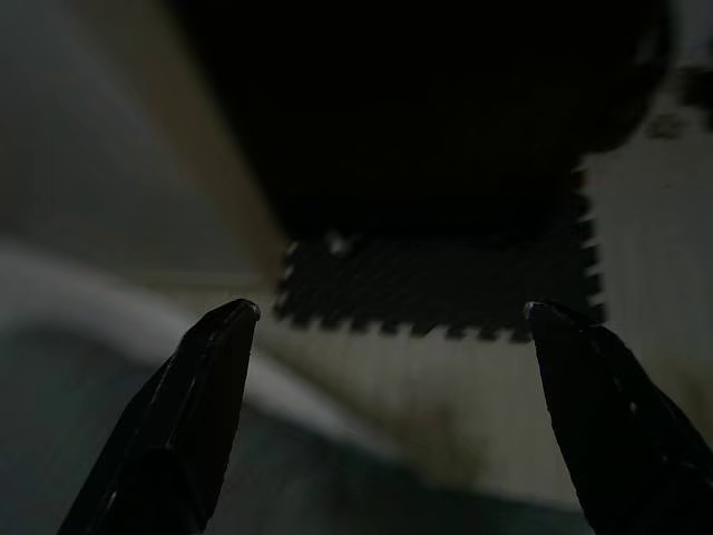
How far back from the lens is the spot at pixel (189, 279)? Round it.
36 in
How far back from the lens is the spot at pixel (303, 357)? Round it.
34 in
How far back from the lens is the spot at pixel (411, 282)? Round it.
35 in
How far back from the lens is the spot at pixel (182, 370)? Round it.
3 in
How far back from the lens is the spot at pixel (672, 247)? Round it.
33 in
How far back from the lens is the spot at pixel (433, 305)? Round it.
34 in
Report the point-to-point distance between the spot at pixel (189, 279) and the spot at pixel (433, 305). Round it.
19 in
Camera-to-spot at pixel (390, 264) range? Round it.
35 in
